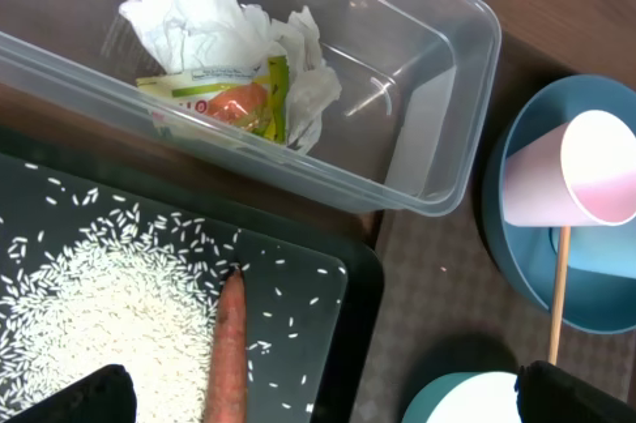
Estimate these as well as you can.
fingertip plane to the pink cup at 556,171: 19.1 cm
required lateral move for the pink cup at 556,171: right
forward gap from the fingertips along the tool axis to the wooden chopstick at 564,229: 19.4 cm
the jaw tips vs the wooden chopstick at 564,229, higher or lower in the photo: lower
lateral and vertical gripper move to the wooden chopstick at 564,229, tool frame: right: 16.8 cm and down: 5.2 cm
